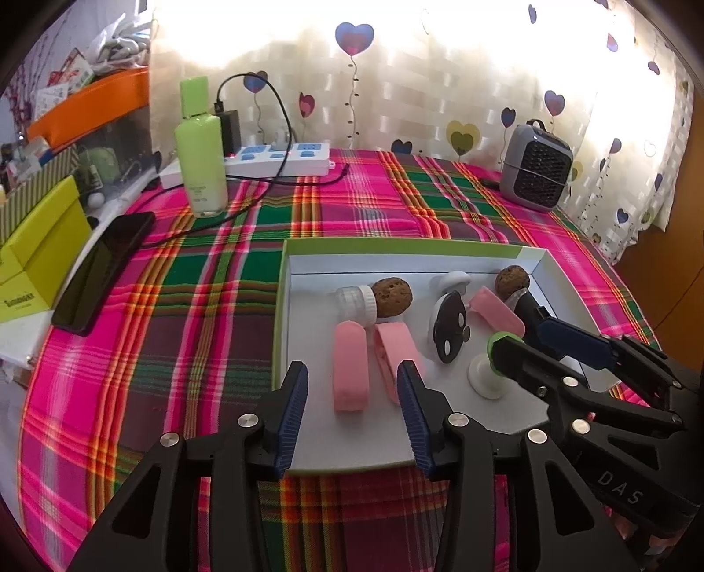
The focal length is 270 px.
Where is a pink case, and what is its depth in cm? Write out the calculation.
Position in the image: (350, 362)
Opposite edges: (351, 321), (351, 410)
Size in pixels = 410 - 321 = 89 px
Actual size ≈ 4.8 cm
Depth = focal length × actual size / size in pixels = 270 × 4.8 / 89 = 14.6 cm
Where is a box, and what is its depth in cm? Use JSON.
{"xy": [365, 439], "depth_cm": 13.3}
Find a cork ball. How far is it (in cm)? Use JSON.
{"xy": [392, 292], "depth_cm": 17.1}
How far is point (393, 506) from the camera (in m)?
0.109
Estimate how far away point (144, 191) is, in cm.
31.3
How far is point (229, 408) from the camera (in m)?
0.135
